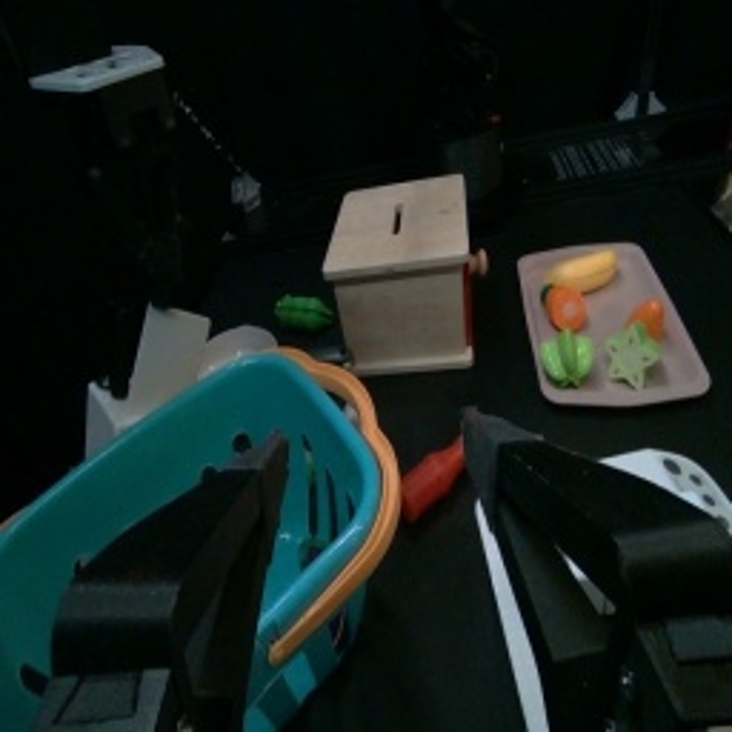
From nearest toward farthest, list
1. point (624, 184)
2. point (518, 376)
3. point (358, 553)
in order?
point (358, 553), point (518, 376), point (624, 184)

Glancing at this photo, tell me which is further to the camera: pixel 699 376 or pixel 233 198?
pixel 233 198

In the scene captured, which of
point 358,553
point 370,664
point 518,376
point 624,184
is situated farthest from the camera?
point 624,184

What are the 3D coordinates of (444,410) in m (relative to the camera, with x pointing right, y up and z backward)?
(0.078, -0.031, -0.452)

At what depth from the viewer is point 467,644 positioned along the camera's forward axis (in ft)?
1.007

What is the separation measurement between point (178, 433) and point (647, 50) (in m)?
0.795

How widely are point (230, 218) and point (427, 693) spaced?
70.6 cm

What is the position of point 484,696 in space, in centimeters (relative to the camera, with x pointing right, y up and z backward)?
(7.5, -15.7, -28.5)

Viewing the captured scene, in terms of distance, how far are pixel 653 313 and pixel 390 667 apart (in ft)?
1.164

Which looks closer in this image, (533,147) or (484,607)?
(484,607)

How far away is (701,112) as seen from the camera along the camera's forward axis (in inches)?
27.71

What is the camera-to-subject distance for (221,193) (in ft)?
2.662

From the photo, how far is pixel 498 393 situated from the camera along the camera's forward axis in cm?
45.2

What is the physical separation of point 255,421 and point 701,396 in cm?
39.2

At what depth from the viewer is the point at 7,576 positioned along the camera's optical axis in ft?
0.915

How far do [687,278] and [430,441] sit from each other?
0.334m

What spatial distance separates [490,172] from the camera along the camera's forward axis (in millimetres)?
641

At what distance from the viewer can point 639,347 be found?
0.426 meters

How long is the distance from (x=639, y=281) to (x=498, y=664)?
1.241 ft

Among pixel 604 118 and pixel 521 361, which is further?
pixel 604 118

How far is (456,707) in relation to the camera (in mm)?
285

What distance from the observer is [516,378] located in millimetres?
459

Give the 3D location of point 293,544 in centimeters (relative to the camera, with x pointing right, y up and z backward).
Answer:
(-6.1, -10.8, -36.8)
